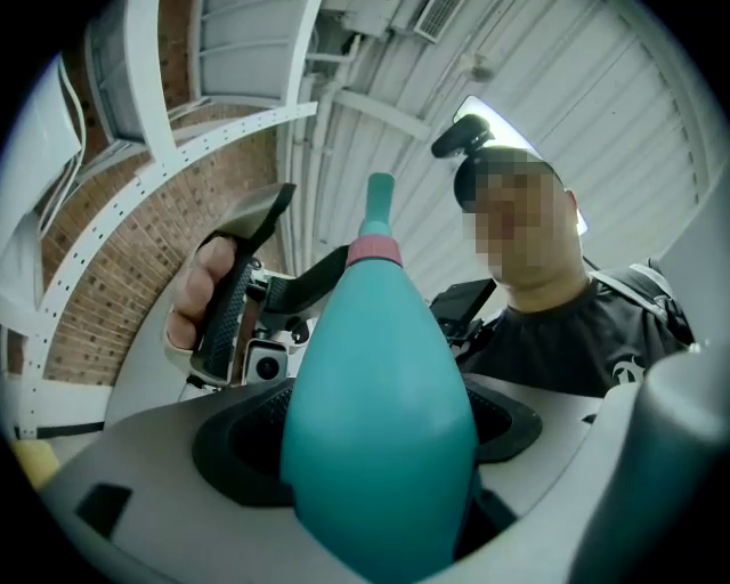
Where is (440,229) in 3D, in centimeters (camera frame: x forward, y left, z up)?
(171.8, -73.6, 66.5)

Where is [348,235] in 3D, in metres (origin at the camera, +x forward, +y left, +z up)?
(2.280, 0.316, 0.771)

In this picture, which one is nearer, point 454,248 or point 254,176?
point 254,176

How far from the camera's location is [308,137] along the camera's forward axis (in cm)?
103.7

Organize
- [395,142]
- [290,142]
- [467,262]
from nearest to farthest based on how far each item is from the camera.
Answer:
[290,142], [395,142], [467,262]

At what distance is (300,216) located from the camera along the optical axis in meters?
1.73

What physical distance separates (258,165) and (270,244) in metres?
1.06

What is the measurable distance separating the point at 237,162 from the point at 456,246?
2174 mm

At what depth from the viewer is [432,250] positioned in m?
1.97

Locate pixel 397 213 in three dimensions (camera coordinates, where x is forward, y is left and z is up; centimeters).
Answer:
(176.6, -27.8, 84.5)

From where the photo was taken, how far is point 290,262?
8.592ft

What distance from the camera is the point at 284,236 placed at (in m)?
2.16

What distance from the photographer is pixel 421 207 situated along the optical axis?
1598 mm

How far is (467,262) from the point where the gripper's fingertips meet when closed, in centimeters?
217.4

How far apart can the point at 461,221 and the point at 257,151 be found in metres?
1.92

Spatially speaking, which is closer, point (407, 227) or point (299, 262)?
point (407, 227)

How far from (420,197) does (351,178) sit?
731 mm

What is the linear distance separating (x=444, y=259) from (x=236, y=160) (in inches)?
88.37

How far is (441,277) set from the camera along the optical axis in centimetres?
226.6

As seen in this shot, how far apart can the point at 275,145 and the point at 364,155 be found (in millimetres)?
804

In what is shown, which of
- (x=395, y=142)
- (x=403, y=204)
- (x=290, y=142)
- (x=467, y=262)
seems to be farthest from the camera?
(x=467, y=262)

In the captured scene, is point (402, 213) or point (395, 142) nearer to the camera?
point (395, 142)

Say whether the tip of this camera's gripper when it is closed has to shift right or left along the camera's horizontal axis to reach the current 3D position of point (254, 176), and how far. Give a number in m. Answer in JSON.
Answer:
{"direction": "left", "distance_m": 0.992}

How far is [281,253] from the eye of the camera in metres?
2.39

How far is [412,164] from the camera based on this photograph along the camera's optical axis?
130.2 centimetres

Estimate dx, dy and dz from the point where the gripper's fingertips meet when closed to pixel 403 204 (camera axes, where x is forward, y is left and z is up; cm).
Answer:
(154.6, -31.5, 95.2)
